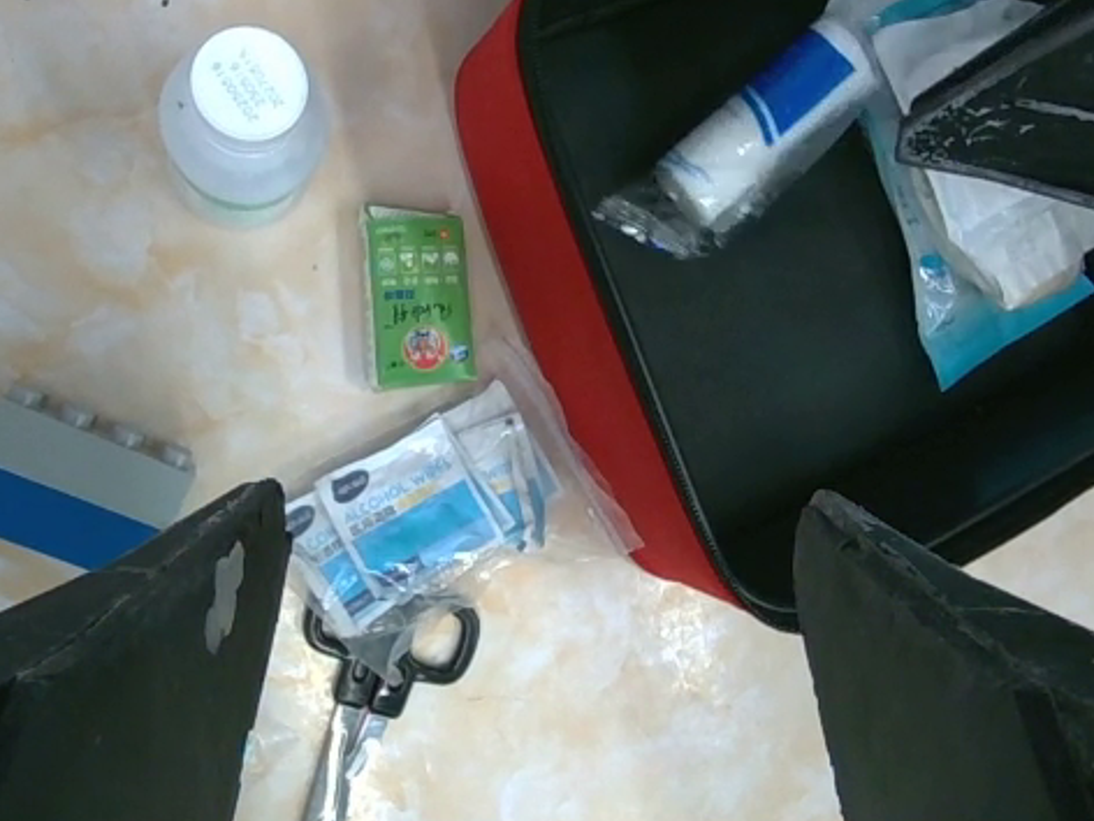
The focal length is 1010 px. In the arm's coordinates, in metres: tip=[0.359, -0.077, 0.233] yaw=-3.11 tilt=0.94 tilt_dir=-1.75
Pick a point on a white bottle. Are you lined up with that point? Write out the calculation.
White bottle: pixel (244, 133)
Where the gripper would land if lowered vertically: (361, 467)
Gap right in the picture ≈ -0.041 m
Gap up in the picture ≈ 0.085 m
Picture right, in the arm's axes = (cos(yaw), sin(yaw)) = (cos(-3.11), sin(-3.11)) = (-1.000, -0.032)
Picture up, in the arm's axes = (-sin(yaw), cos(yaw)) = (0.032, -1.000)
Move = gap right × picture right + gap up × picture up = -0.041 × (-1.000, -0.032) + 0.085 × (0.032, -1.000) = (0.044, -0.084) m
Goal = tip + move = (0.359, -0.077) + (0.044, -0.084) = (0.403, -0.161) m
Distance to move = √(0.044² + (-0.084)²) = 0.095 m
Lined up (within 0.02 m)? 0.095 ≥ 0.02, so no
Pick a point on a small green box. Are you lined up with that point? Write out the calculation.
Small green box: pixel (416, 242)
Where the gripper would land if lowered vertically: (361, 467)
Gap right in the picture ≈ 0.015 m
Gap up in the picture ≈ 0.077 m
Picture right, in the arm's axes = (cos(yaw), sin(yaw)) = (cos(-3.11), sin(-3.11)) = (-1.000, -0.032)
Picture up, in the arm's axes = (-sin(yaw), cos(yaw)) = (0.032, -1.000)
Move = gap right × picture right + gap up × picture up = 0.015 × (-1.000, -0.032) + 0.077 × (0.032, -1.000) = (-0.013, -0.077) m
Goal = tip + move = (0.359, -0.077) + (-0.013, -0.077) = (0.346, -0.154) m
Distance to move = √((-0.013)² + (-0.077)²) = 0.078 m
Lined up (within 0.02 m)? 0.078 ≥ 0.02, so no
